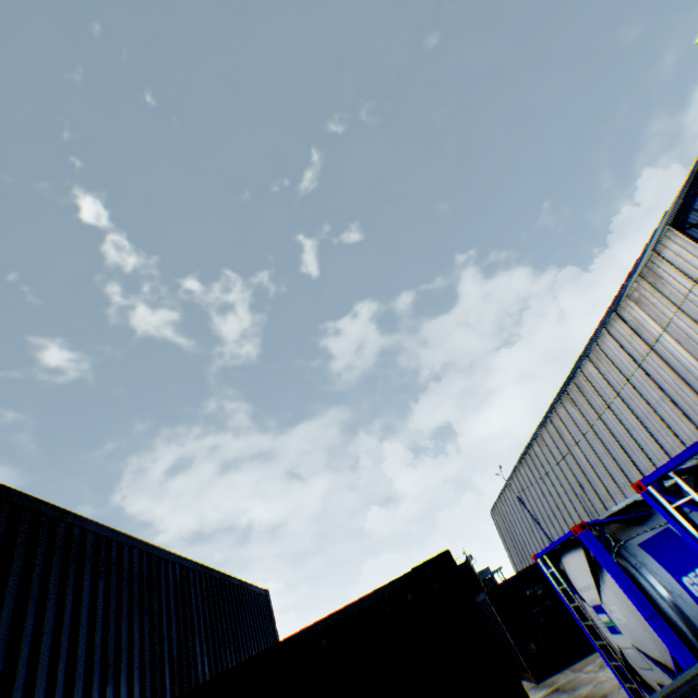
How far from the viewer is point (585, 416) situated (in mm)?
25953

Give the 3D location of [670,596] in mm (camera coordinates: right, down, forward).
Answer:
(5321, 4092, 5781)

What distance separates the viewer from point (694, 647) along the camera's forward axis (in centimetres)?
541

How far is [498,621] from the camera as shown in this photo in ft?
47.1

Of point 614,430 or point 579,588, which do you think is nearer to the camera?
point 579,588

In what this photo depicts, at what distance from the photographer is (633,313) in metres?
19.8

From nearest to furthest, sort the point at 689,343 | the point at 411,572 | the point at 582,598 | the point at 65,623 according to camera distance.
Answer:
the point at 411,572 → the point at 65,623 → the point at 582,598 → the point at 689,343

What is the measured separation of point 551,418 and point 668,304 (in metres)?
15.5

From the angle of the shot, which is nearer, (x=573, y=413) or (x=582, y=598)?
(x=582, y=598)

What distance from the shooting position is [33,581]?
4211 millimetres

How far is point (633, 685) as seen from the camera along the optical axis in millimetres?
6738

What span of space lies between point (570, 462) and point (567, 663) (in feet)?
63.8

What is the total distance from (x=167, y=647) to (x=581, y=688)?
37.2ft

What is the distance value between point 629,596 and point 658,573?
70cm

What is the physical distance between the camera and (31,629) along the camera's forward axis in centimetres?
396

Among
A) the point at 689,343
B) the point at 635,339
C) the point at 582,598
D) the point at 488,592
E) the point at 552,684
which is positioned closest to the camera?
the point at 582,598

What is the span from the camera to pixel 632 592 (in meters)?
5.86

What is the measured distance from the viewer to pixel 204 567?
8531mm

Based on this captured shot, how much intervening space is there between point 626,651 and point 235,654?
8.31 meters

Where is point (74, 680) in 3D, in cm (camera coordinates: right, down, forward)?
(-333, 402, 424)

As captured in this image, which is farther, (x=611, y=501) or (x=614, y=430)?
(x=611, y=501)

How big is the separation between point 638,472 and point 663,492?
23048 mm

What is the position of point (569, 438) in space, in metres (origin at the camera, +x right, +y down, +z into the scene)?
(18.04, 7.35, 28.50)
